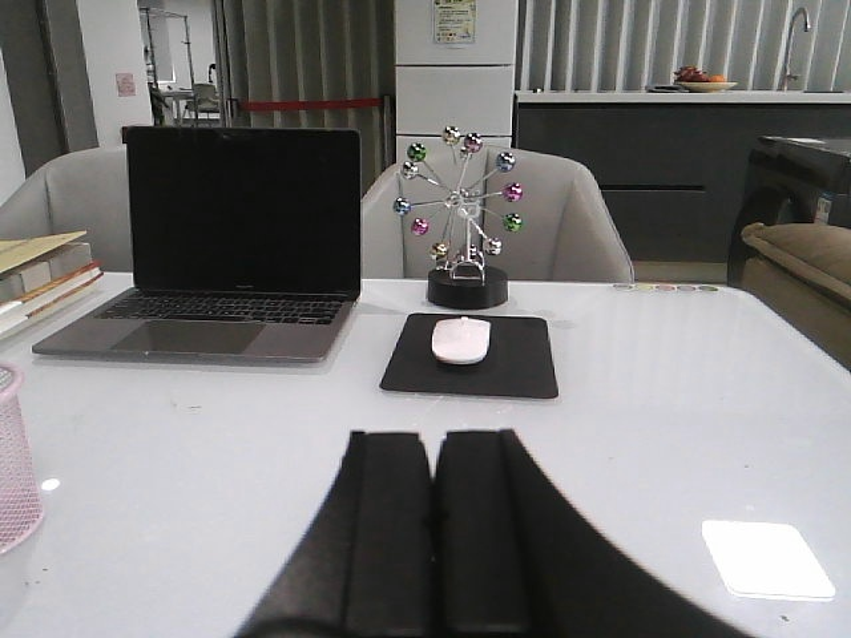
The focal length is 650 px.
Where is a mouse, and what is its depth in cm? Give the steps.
Location: (462, 340)
Endpoints: (431, 340), (488, 340)
Apparent size = 488 - 431 = 57 px
Physical size ~ 5.7 cm
Depth = focal length * physical size / apparent size = 650 * 5.7 / 57 = 65.0 cm
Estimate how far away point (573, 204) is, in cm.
102.0
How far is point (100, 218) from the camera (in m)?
1.107
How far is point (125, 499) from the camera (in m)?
0.452
